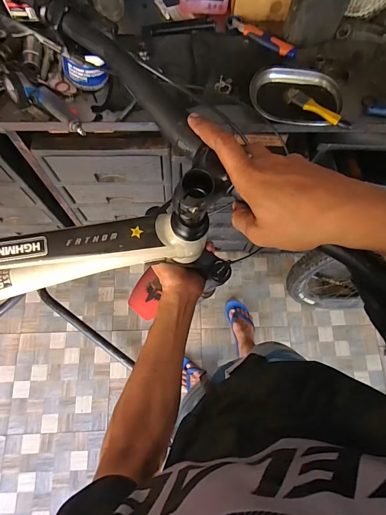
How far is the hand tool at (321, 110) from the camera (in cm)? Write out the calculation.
Edge pixels: (285, 93), (351, 125)
Actual size across the view ≈ 16.6 cm
Size in pixels = √((351 - 285)² + (125 - 93)²) = 73 px
Focal length ≈ 320 px
Depth = focal length × actual size / size in pixels = 320 × 16.6 / 73 = 72.8 cm
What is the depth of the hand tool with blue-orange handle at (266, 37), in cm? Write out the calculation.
Edge pixels: (227, 19), (295, 55)
Actual size across the view ≈ 19.0 cm
Size in pixels = √((295 - 227)² + (55 - 19)²) = 77 px
Depth = focal length × actual size / size in pixels = 320 × 19.0 / 77 = 79.0 cm
